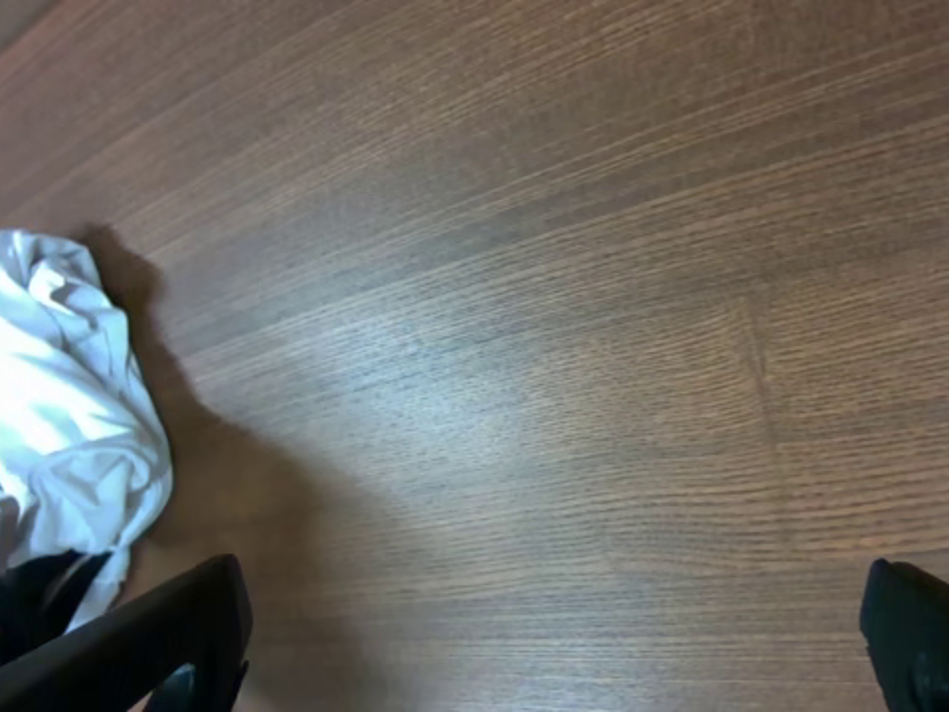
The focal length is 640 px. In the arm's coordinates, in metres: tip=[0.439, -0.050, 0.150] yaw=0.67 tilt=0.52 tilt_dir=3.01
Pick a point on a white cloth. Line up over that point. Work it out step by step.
White cloth: pixel (54, 434)
Spot straight below the gripper: (727, 420)
Error right in the image: about -0.332 m
Error up in the image: about -0.023 m
Image right, in the arm's axes = (cos(yaw), sin(yaw)) = (cos(0.67), sin(0.67)) = (0.784, 0.621)
Image up, in the arm's axes = (-sin(yaw), cos(yaw)) = (-0.621, 0.784)
Move = error right * image right + error up * image up = -0.332 * (0.784, 0.621) + (-0.023) * (-0.621, 0.784) = (-0.246, -0.224) m
Target = tip + move = (0.439, -0.050) + (-0.246, -0.224) = (0.193, -0.274) m
Length of the move = sqrt((-0.246)^2 + (-0.224)^2) = 0.333 m
Lined up already (within 0.02 m)? 0.333 >= 0.02, so no
